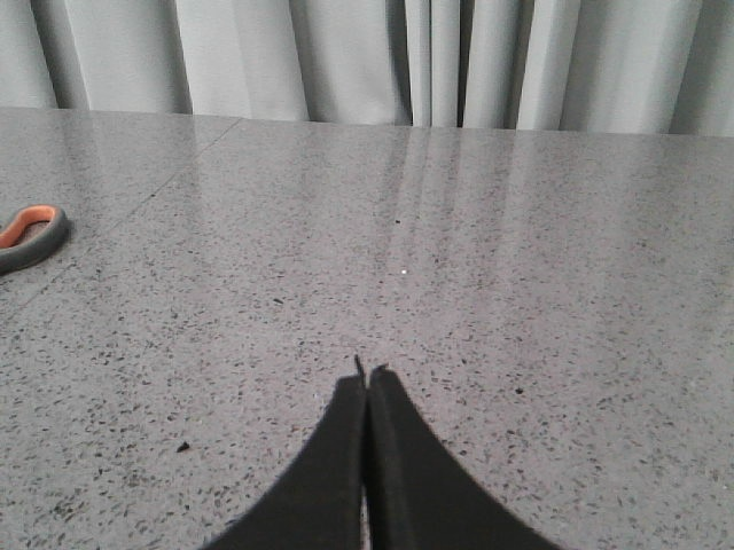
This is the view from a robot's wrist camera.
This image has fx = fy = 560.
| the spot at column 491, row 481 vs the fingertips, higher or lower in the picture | lower |
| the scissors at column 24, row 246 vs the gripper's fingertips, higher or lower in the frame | higher |
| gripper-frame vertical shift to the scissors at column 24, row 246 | down by 3.2 centimeters |
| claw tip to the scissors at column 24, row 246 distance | 28.2 centimeters |
